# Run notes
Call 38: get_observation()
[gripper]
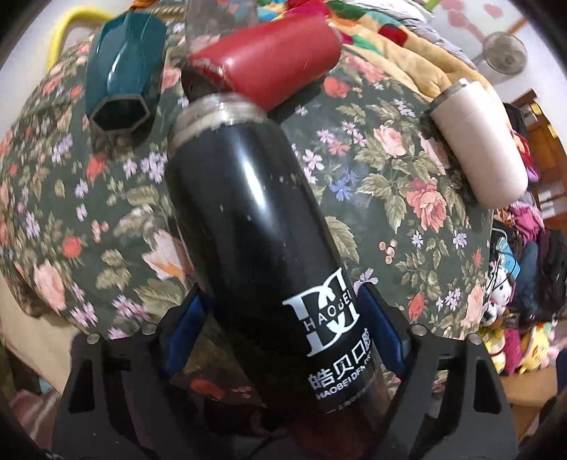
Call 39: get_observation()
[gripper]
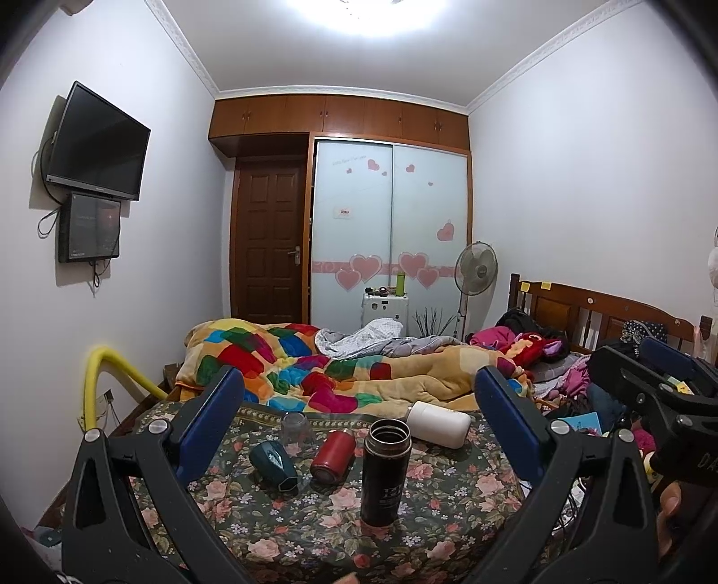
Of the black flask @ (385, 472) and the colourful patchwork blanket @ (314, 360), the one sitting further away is the colourful patchwork blanket.
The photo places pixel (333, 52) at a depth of 1.492 m.
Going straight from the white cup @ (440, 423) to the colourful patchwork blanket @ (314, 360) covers 0.683 m.
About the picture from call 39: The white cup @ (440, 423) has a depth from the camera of 0.508 m.
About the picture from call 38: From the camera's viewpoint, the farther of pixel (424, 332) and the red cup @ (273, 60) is the red cup @ (273, 60).
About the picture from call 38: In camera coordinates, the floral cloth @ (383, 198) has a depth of 0.152 m.
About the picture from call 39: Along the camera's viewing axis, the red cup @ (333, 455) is 0.440 m out.
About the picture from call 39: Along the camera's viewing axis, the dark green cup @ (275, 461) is 0.404 m out.
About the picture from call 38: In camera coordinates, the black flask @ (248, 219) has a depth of 0.069 m.
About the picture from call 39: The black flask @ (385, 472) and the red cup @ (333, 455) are 0.183 m apart.
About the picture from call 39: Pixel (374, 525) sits 0.323 m from the camera.
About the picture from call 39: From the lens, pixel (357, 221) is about 2.365 m away.
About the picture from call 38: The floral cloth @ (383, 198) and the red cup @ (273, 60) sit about 0.122 m from each other.
